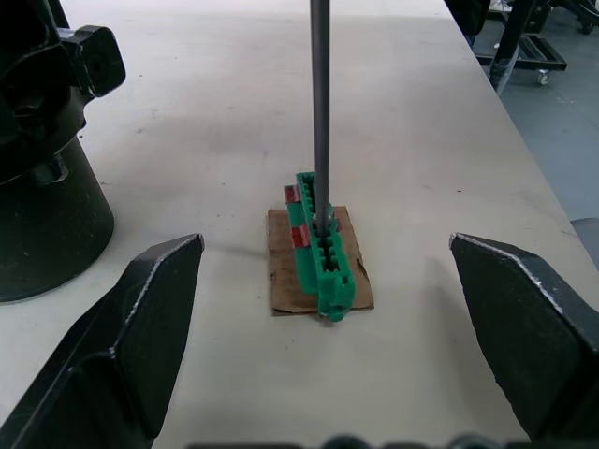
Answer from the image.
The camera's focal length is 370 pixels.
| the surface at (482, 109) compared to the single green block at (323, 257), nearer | the single green block at (323, 257) |
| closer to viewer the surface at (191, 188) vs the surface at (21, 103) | the surface at (21, 103) |
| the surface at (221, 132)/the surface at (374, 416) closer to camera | the surface at (374, 416) |
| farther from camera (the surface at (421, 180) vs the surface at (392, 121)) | the surface at (392, 121) |
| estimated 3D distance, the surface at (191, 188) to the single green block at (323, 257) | 61mm |
